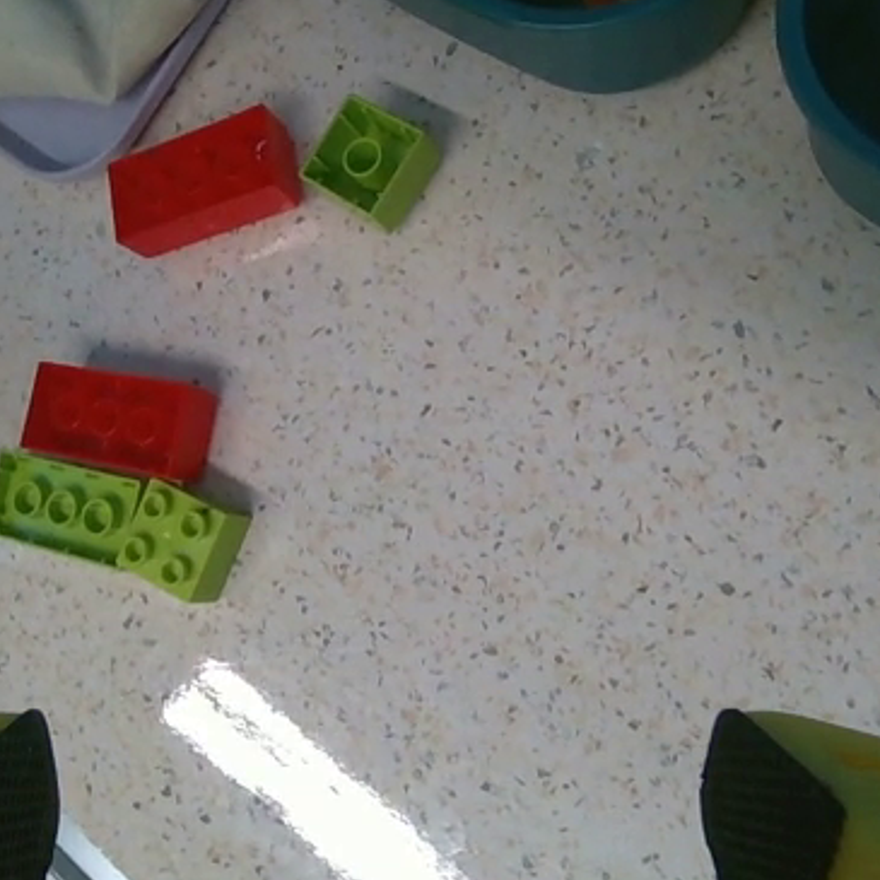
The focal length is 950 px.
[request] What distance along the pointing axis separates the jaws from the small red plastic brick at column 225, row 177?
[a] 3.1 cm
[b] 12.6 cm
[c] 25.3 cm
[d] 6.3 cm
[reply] c
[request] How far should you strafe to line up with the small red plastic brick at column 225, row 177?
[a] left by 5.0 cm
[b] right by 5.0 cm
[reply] a
